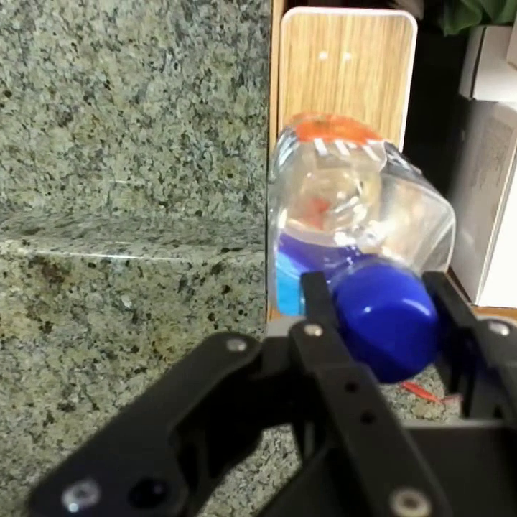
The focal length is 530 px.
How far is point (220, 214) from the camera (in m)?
0.604
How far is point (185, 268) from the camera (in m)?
0.505
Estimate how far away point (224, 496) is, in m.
0.639
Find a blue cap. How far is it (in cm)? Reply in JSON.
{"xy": [386, 313], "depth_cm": 13.5}
